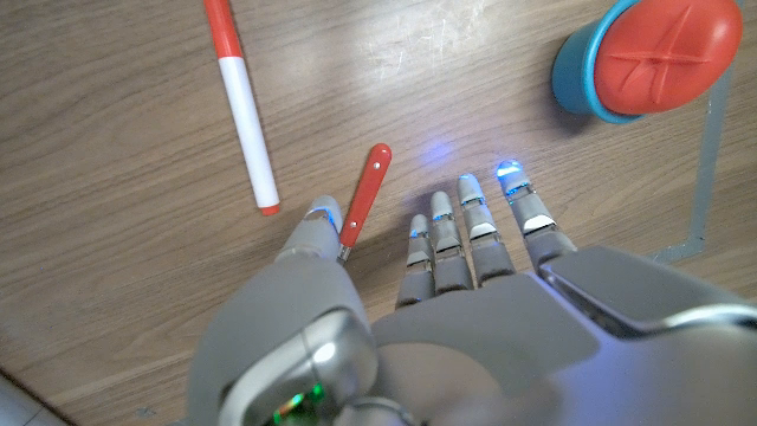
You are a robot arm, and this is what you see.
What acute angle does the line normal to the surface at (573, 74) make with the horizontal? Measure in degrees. 13
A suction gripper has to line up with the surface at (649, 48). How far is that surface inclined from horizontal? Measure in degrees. 53
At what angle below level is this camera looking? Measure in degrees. 72
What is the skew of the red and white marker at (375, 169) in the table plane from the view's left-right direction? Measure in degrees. 66
